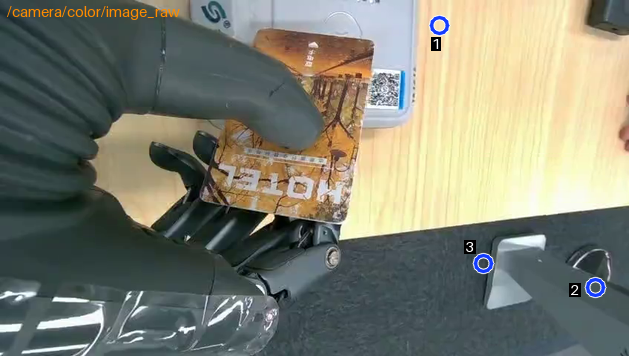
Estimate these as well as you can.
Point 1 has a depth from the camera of 0.23 metres.
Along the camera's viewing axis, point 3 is 1.40 metres out.
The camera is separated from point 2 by 1.16 metres.
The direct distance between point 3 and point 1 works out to 1.43 metres.
